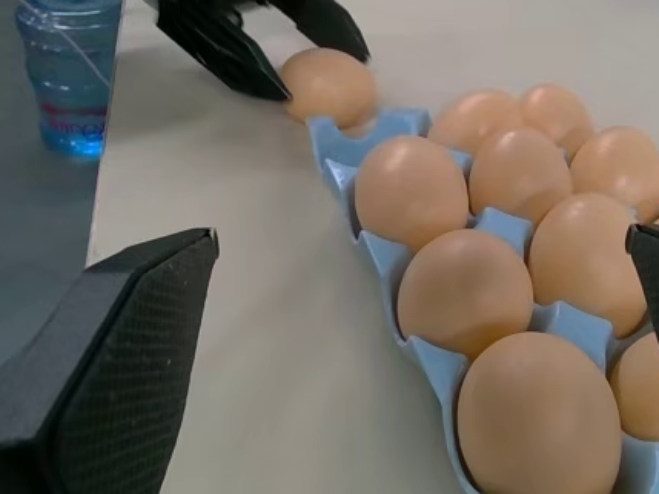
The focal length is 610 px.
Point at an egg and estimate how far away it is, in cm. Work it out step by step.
Pixel: (538, 430)
Opposite edges: (462, 386), (618, 465)
Apparent span = √((618 − 462)² + (465 − 386)²) = 175 px
Physical span ≈ 4.5 cm
Distance = focal length × physical span / apparent span = 610 × 4.5 / 175 = 15.7 cm
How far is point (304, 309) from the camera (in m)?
0.244
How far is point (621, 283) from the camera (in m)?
0.210
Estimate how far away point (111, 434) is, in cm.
6.4
